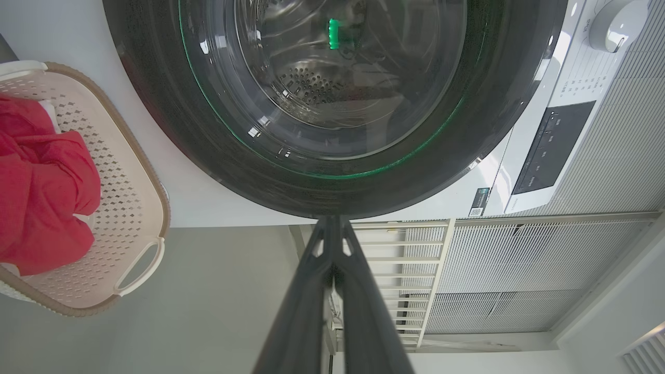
Along the viewing direction, how far away is the spot at pixel (x=262, y=94)?
(A) 15.2 inches (B) 7.4 inches (C) 21.8 inches (D) 10.7 inches
Answer: A
Are the camera and the spot at pixel (x=68, y=56) separated by more than 30 inches?
(A) No (B) Yes
Answer: A
distance from camera to the spot at pixel (x=131, y=325)?
(A) 41.9 inches (B) 21.3 inches (C) 10.9 inches (D) 82.1 inches
Answer: B
Compare the depth of the spot at pixel (x=263, y=315) and the spot at pixel (x=388, y=124); which is closer to the camera?
(A) the spot at pixel (x=388, y=124) (B) the spot at pixel (x=263, y=315)
Answer: A
how far the spot at pixel (x=361, y=26) from the spot at pixel (x=262, y=94)
(A) 12.5 inches (B) 3.7 inches (C) 2.0 inches (D) 6.8 inches
Answer: D
i need the depth for the spot at pixel (x=361, y=26)
(A) 18.9 inches (B) 13.2 inches
Answer: B
